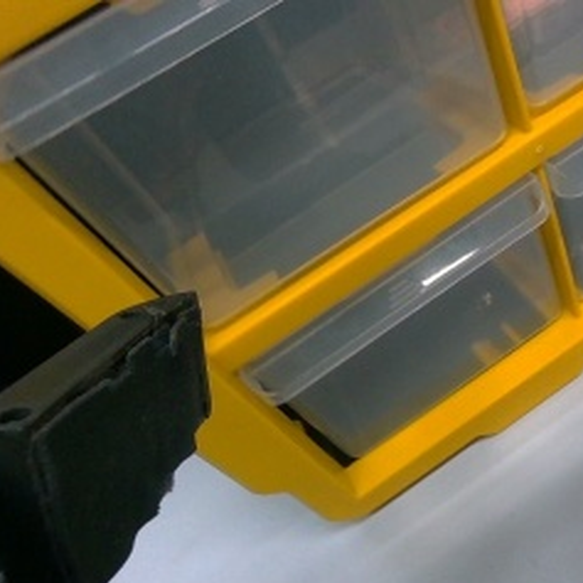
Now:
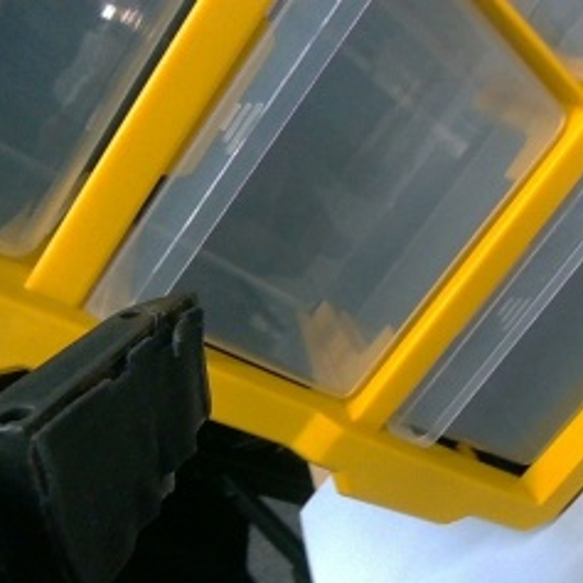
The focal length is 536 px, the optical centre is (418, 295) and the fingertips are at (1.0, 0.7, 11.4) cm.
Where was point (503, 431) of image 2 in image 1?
[339, 419]
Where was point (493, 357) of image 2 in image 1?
[367, 333]
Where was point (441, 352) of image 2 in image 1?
[323, 311]
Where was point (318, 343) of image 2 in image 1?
[187, 269]
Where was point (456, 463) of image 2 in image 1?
[294, 433]
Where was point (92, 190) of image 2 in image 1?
out of view
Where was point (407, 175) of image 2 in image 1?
[332, 139]
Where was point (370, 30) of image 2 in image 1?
out of view
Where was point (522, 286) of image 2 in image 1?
[417, 273]
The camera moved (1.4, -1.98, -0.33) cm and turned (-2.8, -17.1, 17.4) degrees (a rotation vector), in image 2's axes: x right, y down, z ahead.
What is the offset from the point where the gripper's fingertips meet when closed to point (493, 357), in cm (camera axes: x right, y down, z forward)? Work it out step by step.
Match in image 1: (367, 333)
Lens distortion: small
Corrected for the turn = (367, 333) rotated by (2.8, 17.1, -17.4) degrees = (536, 297)
Parallax in y = 297 - 357 = -60 px
Pixels from centre = 297 - 295 = 2 px
Depth = (focal length · move down - pixels from centre · move ahead) / parallax = (536 · (-1.98) - 2 · (-0.33)) / (-60) = (-1061.28 - (-0.66)) / (-60) = -1060.62 / (-60) = 17.7 cm
Right of the camera = (x - centre x) · depth / focal length = (493 - 418) · 17.7 / 536 = 2.5 cm
Down from the camera = (y - centre y) · depth / focal length = (357 - 295) · 17.7 / 536 = 2.0 cm
Offset = (right, down, depth) - fingertips = (2.5, 2.0, 17.7) - (1.0, 0.7, 11.4) = (1.5, 1.3, 6.3) cm
Would the fingertips close on that exact spot? no
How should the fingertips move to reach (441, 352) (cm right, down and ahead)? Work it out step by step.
Match in image 1: (323, 311)
Lens distortion: small
Corrected for the turn = (323, 311) rotated by (2.8, 17.1, -17.4) degrees = (487, 288)
Parallax in y = 288 - 352 = -64 px
Pixels from centre = 288 - 295 = -7 px
Depth = (focal length · move down - pixels from centre · move ahead) / parallax = (536 · (-1.98) - (-7) · (-0.33)) / (-64) = (-1061.28 - 2.31) / (-64) = -1063.59 / (-64) = 16.6 cm
Right of the camera = (x - centre x) · depth / focal length = (441 - 418) · 16.6 / 536 = 0.7 cm
Down from the camera = (y - centre y) · depth / focal length = (352 - 295) · 16.6 / 536 = 1.8 cm
Offset = (right, down, depth) - fingertips = (0.7, 1.8, 16.6) - (1.0, 0.7, 11.4) = (-0.3, 1.1, 5.2) cm
Would the fingertips close on that exact spot? no
